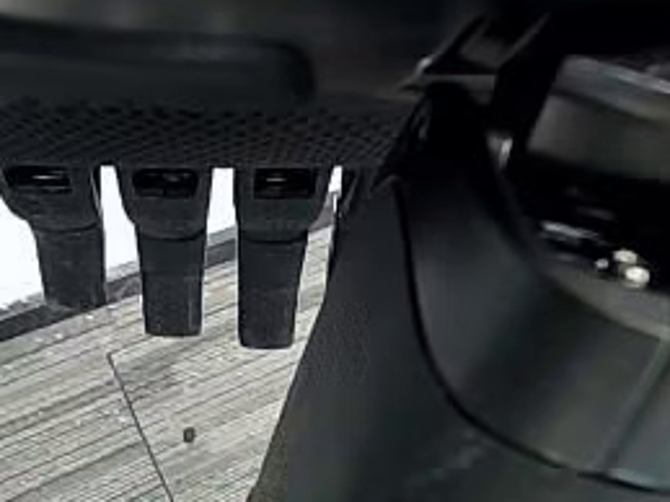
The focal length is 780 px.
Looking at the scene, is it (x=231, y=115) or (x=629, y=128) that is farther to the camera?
(x=231, y=115)

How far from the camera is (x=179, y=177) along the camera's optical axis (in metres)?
0.110

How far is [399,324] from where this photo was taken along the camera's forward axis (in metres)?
0.063

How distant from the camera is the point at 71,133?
84 mm

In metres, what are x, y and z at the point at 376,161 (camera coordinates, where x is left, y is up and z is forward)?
(-0.004, 0.009, 0.086)

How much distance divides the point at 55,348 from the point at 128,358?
0.201ft

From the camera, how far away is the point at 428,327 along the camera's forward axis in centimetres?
6.1

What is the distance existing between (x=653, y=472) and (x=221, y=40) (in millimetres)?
45

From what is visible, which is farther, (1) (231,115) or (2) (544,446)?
(1) (231,115)

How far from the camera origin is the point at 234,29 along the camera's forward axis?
0.059 meters

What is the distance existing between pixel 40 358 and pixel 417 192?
0.612 meters

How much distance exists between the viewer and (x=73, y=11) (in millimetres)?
58

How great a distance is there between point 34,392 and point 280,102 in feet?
1.981

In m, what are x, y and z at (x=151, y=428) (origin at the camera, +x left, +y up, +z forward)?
(0.155, -0.150, 0.642)

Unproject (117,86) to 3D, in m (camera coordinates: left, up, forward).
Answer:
(0.018, 0.014, 0.066)

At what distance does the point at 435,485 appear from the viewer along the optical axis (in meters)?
0.063

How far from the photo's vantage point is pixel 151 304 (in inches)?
6.63

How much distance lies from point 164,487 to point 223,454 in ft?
0.194

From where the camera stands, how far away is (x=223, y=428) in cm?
67.0

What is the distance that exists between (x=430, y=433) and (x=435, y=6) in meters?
0.032

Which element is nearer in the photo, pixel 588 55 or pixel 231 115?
pixel 588 55
